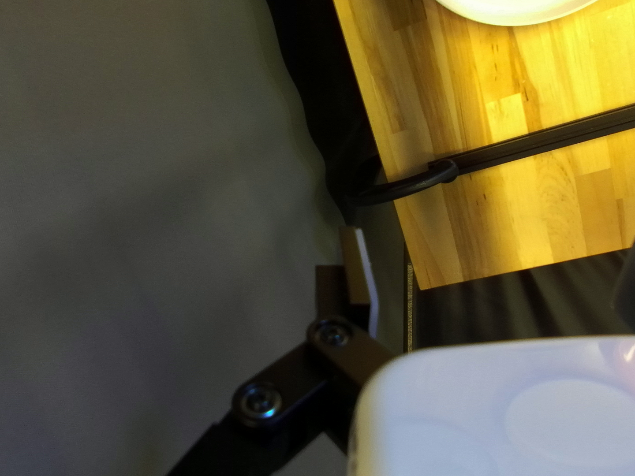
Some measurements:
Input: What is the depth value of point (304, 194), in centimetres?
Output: 47.3
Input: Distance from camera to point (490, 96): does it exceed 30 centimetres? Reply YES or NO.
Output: YES.
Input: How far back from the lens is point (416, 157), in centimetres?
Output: 48.8
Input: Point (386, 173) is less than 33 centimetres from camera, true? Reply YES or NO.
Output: NO.
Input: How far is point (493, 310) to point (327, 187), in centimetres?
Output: 22.2
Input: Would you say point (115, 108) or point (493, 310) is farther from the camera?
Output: point (493, 310)
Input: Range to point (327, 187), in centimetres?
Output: 51.6
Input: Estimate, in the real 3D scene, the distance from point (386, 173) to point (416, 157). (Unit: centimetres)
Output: 3.4
